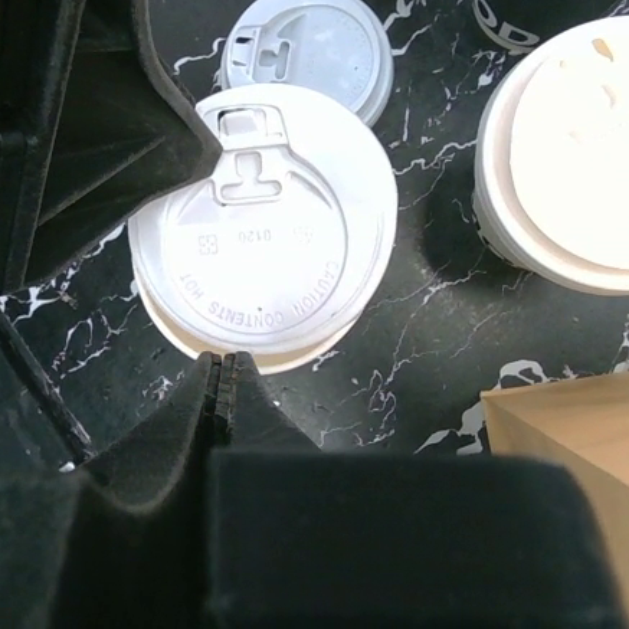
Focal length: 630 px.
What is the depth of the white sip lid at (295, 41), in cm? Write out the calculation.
Physical size ≈ 8.1 cm
Opposite edges: (236, 26), (392, 66)
Size in the image = √((392 − 236)² + (66 − 26)²) = 161 px
Distance from the camera = focal length × physical size / size in the image = 630 × 8.1 / 161 = 31.7 cm
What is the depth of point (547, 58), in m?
0.199
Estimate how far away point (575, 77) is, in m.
0.192
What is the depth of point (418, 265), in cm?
31.7
